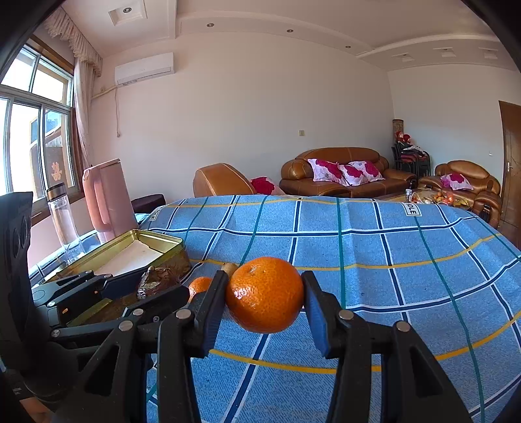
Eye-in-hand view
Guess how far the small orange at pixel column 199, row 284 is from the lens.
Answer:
21.8 centimetres.
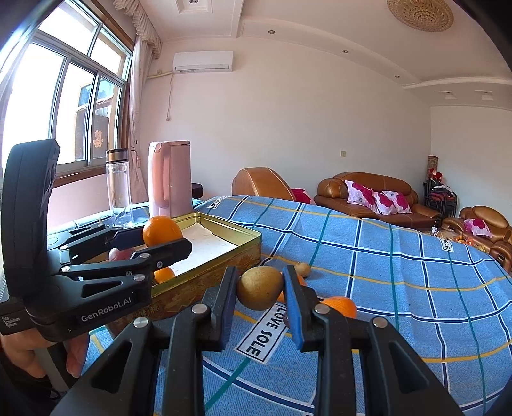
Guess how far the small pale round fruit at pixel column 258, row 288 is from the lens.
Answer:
10.2 centimetres.
